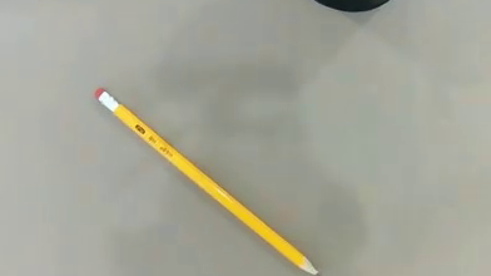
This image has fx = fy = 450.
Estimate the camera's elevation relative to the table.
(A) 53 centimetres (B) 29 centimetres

B

